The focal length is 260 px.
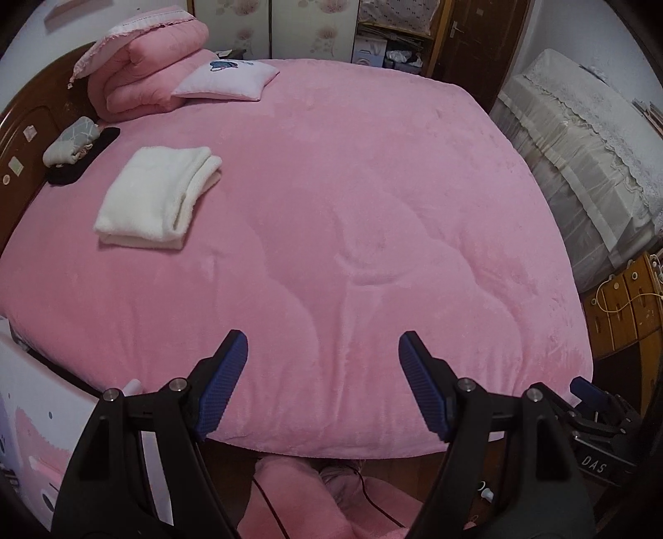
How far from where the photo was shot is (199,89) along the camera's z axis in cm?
82.5

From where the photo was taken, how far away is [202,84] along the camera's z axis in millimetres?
824

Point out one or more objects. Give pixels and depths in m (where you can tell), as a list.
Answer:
- wooden headboard (25, 137)
- small pillow (228, 81): 0.840 m
- black cloth (84, 164)
- folded pink quilt (145, 71)
- pink bed cover (352, 207)
- folded white garment (160, 197)
